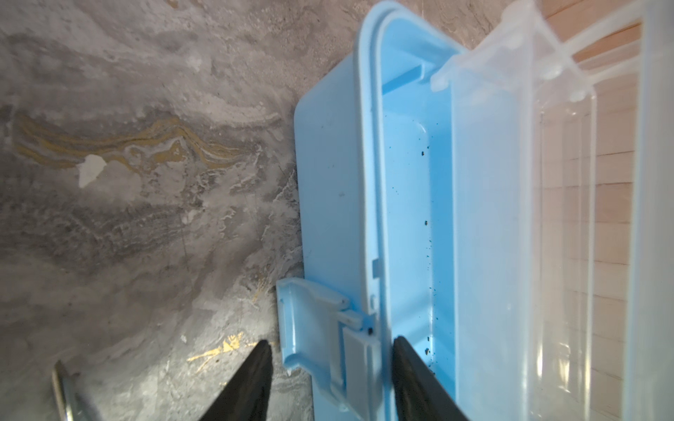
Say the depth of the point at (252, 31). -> 13.0 cm.
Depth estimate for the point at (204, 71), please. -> 11.7 cm.
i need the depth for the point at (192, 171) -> 11.5 cm.
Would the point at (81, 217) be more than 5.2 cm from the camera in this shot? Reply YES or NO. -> YES.
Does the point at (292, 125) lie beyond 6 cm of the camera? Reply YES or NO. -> YES.
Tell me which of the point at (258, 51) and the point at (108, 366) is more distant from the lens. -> The point at (258, 51).
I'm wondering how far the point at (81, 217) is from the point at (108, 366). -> 5.9 cm.
